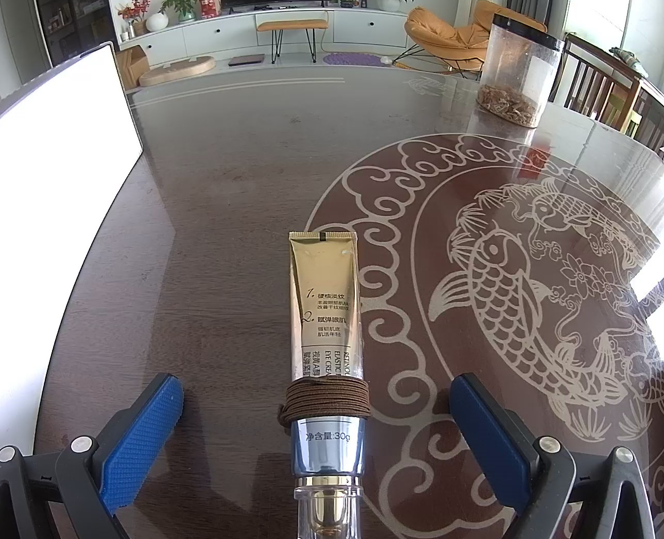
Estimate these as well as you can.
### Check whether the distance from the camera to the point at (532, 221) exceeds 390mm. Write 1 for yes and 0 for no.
0

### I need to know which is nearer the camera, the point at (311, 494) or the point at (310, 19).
the point at (311, 494)

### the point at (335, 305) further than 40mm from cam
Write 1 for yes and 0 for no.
1

